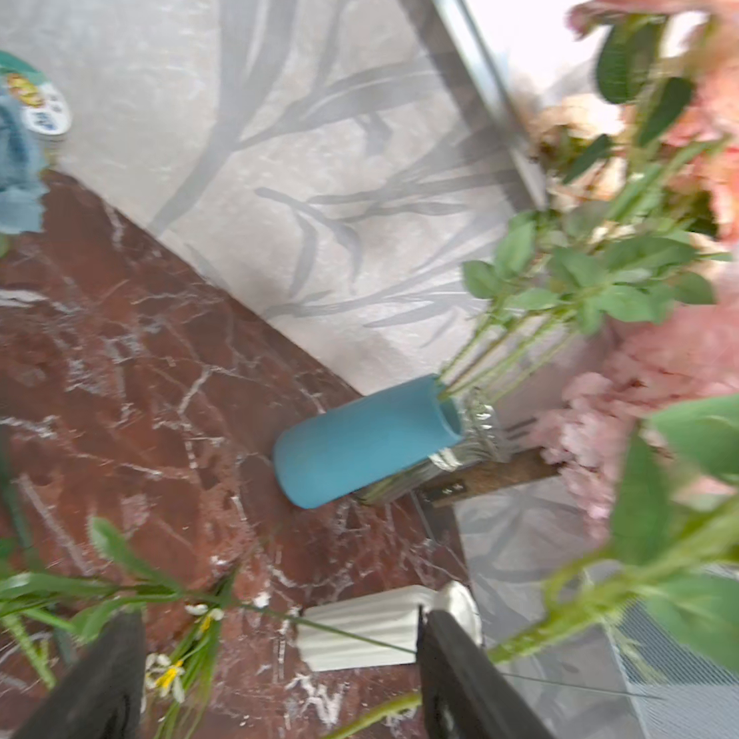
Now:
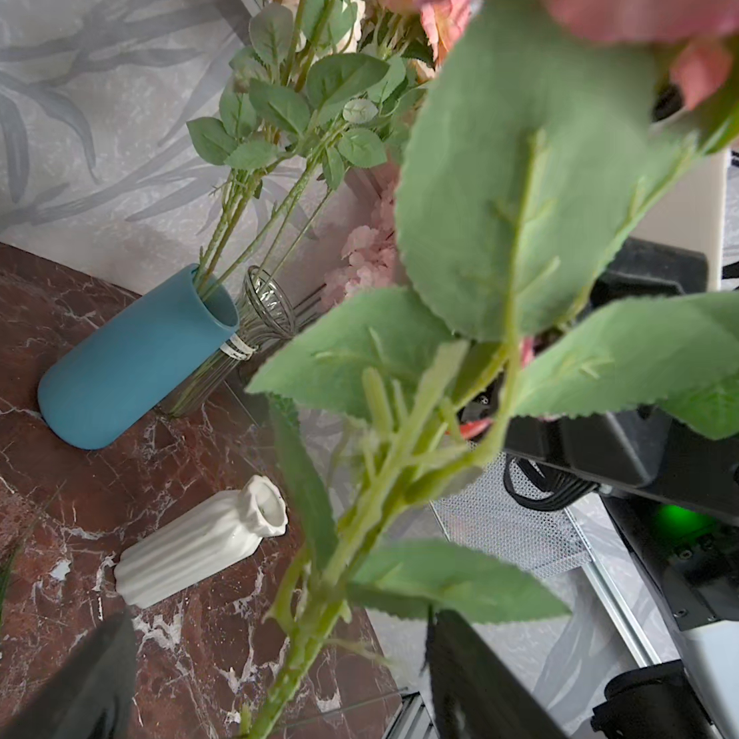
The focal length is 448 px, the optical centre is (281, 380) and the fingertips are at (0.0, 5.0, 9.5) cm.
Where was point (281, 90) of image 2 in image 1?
[579, 255]
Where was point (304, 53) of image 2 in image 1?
[604, 230]
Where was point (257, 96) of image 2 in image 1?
[555, 257]
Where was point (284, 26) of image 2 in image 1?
[597, 213]
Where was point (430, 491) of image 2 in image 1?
out of view
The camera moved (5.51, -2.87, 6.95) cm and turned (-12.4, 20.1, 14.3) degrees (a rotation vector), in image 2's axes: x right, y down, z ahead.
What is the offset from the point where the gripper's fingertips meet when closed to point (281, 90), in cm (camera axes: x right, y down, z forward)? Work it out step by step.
Match in image 1: (579, 255)
Lens distortion: small
With the camera's turn undone = (579, 255) rotated by (12.4, -20.1, -14.3) degrees = (359, 119)
Disparity in x = 359 - 281 = 78 px
Pixels from centre = 359 - 281 = 78 px
Depth = (focal length * move right - pixels from centre * move ahead) / disparity = (448 * 5.51 - 78 * 6.95) / 78 = (2468.48 - 542.1) / 78 = 1926.38 / 78 = 24.7 cm
Right of the camera: about 0.0 cm
Down from the camera: about -14.9 cm
From the fingertips = (right, down, depth) - fingertips = (0.0, -14.9, 24.7) - (0.0, 5.0, 9.5) = (0.0, -19.9, 15.2) cm
Would closing now pinch that exact spot? no
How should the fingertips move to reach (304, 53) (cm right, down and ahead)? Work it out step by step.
Match in image 1: (604, 230)
Lens distortion: small
With the camera's turn undone = (604, 230) rotated by (12.4, -20.1, -14.3) degrees = (376, 91)
Disparity in x = 376 - 304 = 72 px
Pixels from centre = 376 - 281 = 95 px
Depth = (focal length * move right - pixels from centre * move ahead) / disparity = (448 * 5.51 - 95 * 6.95) / 72 = (2468.48 - 660.25) / 72 = 1808.23 / 72 = 25.1 cm
Right of the camera: about 1.3 cm
Down from the camera: about -17.2 cm
From the fingertips = (right, down, depth) - fingertips = (1.3, -17.2, 25.1) - (0.0, 5.0, 9.5) = (1.3, -22.2, 15.6) cm
Would closing now pinch that exact spot? no
